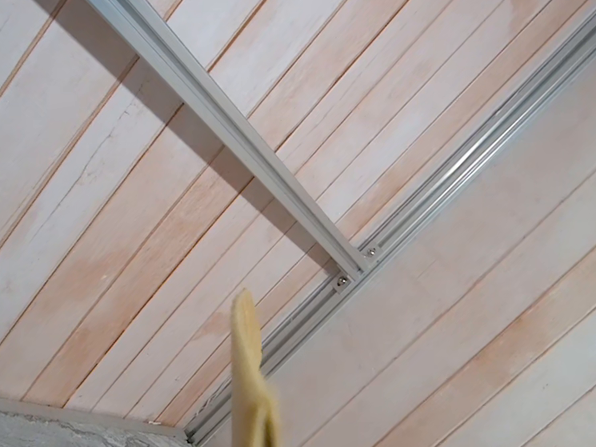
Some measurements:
Q1. Depth reading at the point at (172, 21)? A rough figure will do.
A1. ~487mm

Q2. Can you tell if the point at (63, 345) is closer to the camera than the point at (66, 6)?
A2. nope

Q3. For this photo, is the point at (67, 194) or the point at (374, 280) closer to the camera?
A3. the point at (67, 194)

Q4. Work out how far the point at (63, 345) is from the point at (67, 194). A rough figure will do.
A4. ~188mm

Q5. Find the depth of the point at (32, 336). A rough figure will do.
A5. ~556mm

